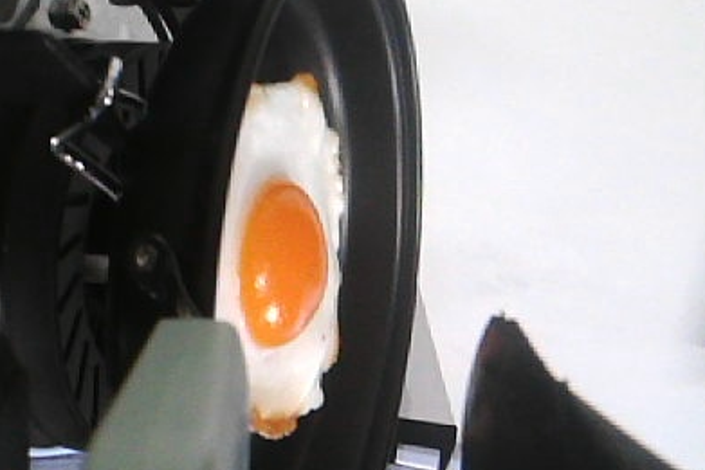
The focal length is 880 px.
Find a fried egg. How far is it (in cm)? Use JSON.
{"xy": [276, 287], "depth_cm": 21.0}
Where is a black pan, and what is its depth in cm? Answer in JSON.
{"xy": [316, 9], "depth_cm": 23.9}
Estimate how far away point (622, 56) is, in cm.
51.8
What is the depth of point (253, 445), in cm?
24.4
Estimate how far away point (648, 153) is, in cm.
58.9
